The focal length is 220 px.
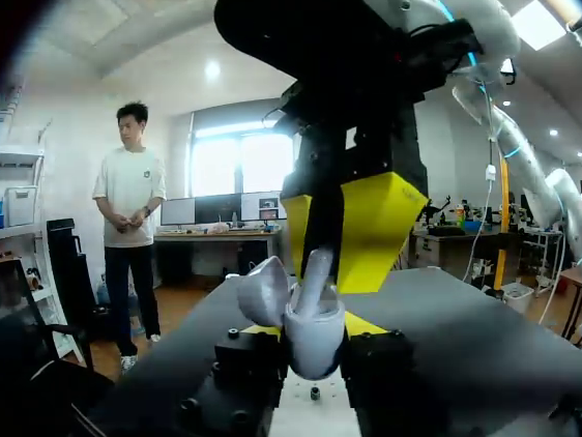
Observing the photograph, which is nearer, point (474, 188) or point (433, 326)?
point (433, 326)

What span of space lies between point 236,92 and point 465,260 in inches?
124.48

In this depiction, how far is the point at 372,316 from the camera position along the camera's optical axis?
356 mm

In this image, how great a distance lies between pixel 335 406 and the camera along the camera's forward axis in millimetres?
156

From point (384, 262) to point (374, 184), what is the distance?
2.6 cm

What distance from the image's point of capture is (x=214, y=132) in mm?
3013

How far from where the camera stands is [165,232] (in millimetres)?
2462

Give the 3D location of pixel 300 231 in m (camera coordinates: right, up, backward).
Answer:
(0.004, -0.005, -0.093)

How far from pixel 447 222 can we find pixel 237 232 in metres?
2.426

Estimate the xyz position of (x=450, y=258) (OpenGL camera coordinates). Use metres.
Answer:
(1.111, -0.268, -1.205)

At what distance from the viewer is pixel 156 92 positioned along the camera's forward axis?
2139 millimetres

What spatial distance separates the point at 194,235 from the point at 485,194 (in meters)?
3.908

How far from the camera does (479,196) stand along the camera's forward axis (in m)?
2.282

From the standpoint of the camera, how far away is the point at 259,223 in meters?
2.557

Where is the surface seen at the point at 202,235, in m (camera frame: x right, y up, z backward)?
(-0.927, -0.167, -2.142)

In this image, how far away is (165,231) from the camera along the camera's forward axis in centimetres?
254.6

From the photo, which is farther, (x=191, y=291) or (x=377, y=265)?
(x=191, y=291)

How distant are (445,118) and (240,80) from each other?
9.581 ft

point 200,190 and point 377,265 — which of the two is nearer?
point 377,265

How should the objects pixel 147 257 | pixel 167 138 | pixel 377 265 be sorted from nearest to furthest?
pixel 377 265 < pixel 147 257 < pixel 167 138

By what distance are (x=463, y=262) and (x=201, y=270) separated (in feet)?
10.127

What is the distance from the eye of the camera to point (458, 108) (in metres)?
2.318

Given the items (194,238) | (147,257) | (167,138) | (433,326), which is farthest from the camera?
(167,138)
